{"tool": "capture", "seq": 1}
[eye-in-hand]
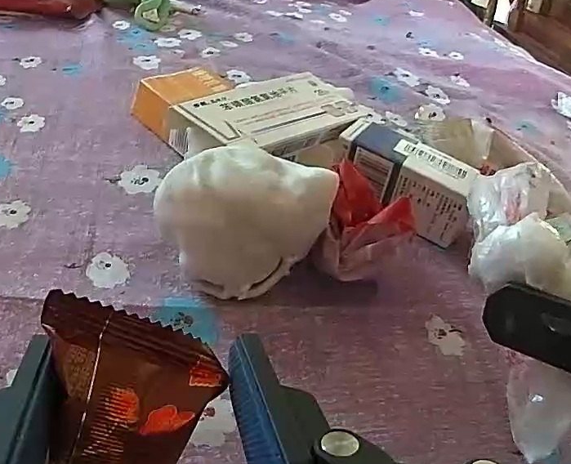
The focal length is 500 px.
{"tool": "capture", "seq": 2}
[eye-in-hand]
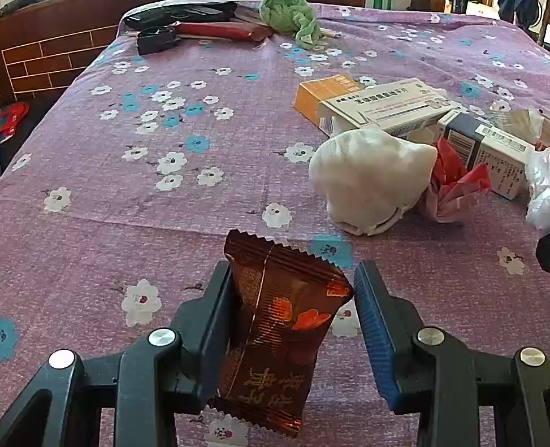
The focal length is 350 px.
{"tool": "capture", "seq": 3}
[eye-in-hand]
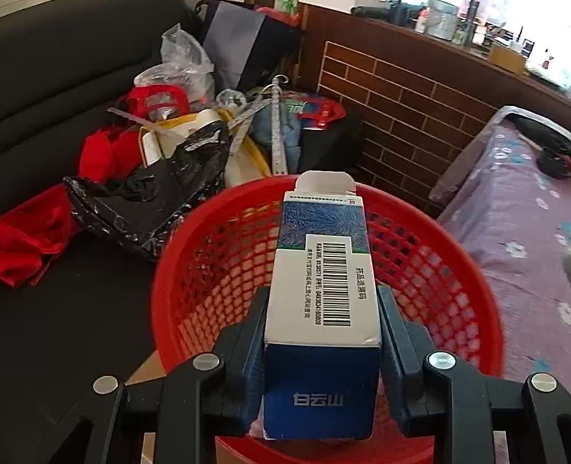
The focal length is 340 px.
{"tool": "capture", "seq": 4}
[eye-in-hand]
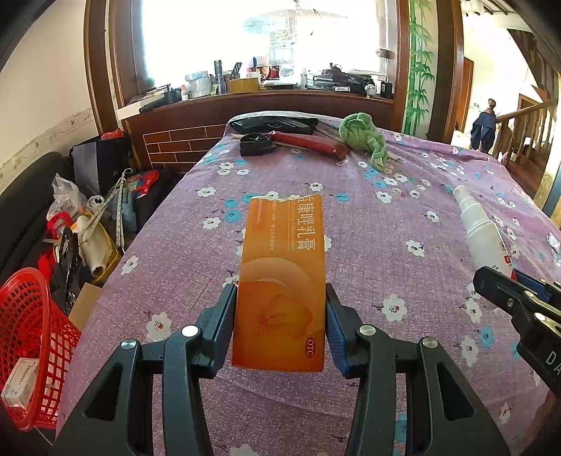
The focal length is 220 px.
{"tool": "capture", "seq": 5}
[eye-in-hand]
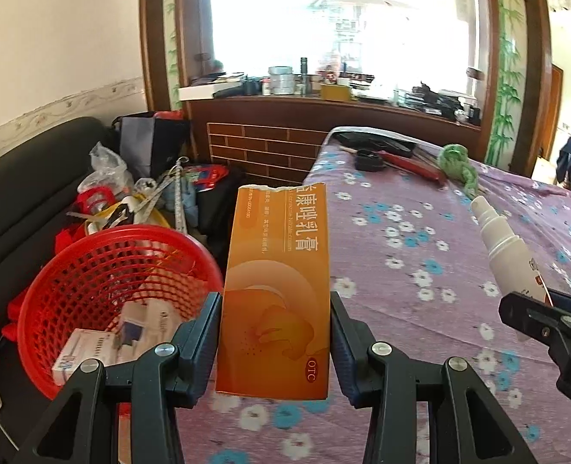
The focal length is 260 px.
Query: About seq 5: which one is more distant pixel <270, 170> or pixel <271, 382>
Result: That's pixel <270, 170>.
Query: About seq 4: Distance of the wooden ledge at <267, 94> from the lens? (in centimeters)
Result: Looks like 61.7 centimeters.
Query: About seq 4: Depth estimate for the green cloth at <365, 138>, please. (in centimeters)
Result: 35.7 centimeters.
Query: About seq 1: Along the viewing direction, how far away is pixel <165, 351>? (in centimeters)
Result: Approximately 11.0 centimeters.
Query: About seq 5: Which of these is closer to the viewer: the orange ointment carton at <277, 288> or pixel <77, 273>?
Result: It looks like the orange ointment carton at <277, 288> is nearer.
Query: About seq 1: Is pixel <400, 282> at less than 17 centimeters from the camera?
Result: No.
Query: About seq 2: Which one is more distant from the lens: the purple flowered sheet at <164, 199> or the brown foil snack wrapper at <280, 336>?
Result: The purple flowered sheet, by depth.
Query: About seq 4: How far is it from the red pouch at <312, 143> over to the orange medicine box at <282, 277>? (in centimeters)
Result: That's roughly 31.6 centimeters.
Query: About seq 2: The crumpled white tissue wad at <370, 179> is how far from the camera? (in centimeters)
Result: It's roughly 17.3 centimeters from the lens.
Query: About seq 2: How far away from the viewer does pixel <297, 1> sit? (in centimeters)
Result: It's roughly 45.9 centimeters from the lens.
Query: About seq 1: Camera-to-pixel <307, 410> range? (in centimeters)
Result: I'd say 9.5 centimeters.
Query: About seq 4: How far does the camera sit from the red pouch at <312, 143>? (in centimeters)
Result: 35.9 centimeters.
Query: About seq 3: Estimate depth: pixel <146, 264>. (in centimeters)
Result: Somewhere near 64.3 centimeters.
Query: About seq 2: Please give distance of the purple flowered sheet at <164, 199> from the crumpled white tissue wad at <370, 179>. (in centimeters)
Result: Roughly 13.2 centimeters in a straight line.
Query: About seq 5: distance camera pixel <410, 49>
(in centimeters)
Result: Roughly 74.4 centimeters from the viewpoint.
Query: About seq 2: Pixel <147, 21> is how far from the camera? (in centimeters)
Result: I'd estimate 49.7 centimeters.
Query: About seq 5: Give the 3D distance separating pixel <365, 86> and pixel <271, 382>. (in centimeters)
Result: Somewhere around 96.0 centimeters.
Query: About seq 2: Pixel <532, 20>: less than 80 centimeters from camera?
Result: No.
